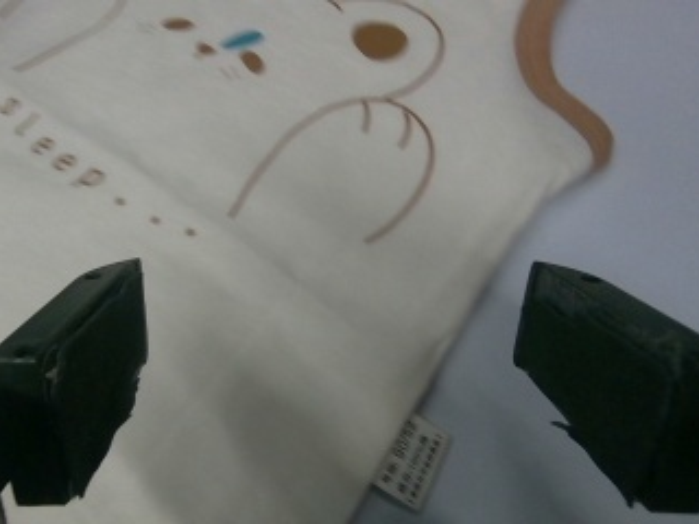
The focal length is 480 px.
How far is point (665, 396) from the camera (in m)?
0.062
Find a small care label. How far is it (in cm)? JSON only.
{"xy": [411, 466], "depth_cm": 11.2}
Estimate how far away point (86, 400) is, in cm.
7.1
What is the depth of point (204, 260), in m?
0.142
